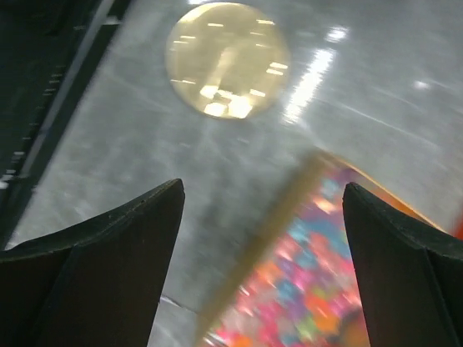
Would the round gold lid located at column 226, row 52 go between two walls 3.8 centimetres apart?
Options: Yes | No
No
How much distance separates the camera from the round gold lid located at column 226, row 52?
Options: 50.7 centimetres | 24.0 centimetres
24.0 centimetres
